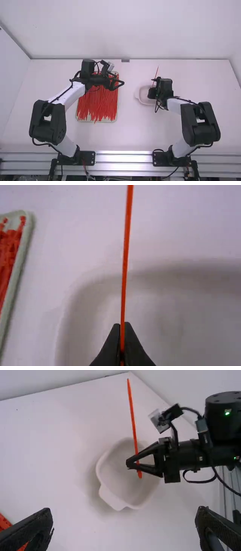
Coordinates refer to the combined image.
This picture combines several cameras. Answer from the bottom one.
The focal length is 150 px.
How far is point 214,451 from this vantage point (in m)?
0.252

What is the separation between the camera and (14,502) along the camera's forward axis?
23.7 centimetres

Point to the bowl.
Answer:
(103, 483)

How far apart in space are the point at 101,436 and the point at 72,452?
10.6cm

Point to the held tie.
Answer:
[132,419]

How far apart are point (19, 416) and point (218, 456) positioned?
416mm

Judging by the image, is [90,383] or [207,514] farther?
[90,383]

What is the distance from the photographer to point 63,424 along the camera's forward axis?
0.377 meters

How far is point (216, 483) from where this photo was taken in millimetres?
594

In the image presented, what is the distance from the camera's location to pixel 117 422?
49.3 centimetres

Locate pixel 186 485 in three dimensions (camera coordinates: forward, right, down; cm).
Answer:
(48.7, 20.9, 7.7)

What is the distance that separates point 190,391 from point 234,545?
835 mm

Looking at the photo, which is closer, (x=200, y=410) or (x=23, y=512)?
(x=23, y=512)

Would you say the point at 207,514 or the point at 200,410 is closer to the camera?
the point at 207,514

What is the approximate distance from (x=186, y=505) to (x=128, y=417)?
353mm

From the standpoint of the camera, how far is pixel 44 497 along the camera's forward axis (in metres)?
0.263

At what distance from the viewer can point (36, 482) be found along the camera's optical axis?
0.888 feet

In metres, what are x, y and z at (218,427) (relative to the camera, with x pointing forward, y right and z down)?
(0.229, 0.150, -0.055)

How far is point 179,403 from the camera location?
0.796 meters
